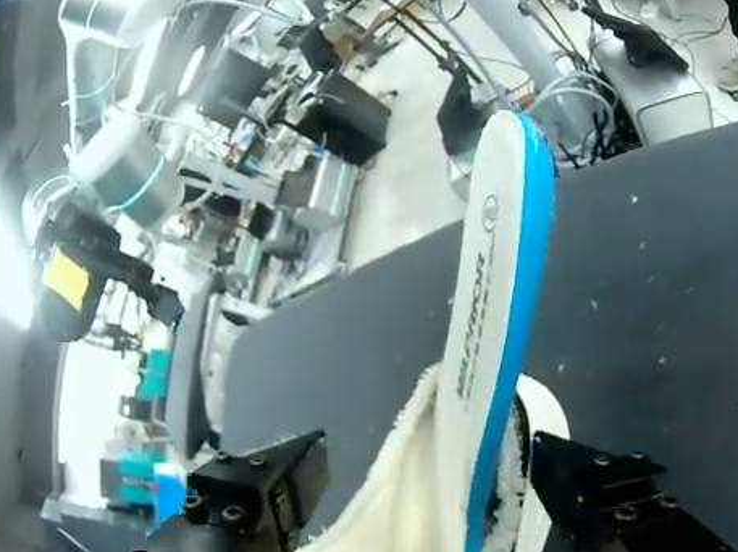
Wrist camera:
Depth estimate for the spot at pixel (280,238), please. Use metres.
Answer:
Approx. 2.3 m
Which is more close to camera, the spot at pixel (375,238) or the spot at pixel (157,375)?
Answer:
The spot at pixel (375,238)
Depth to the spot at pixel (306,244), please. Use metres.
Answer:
Approx. 2.3 m
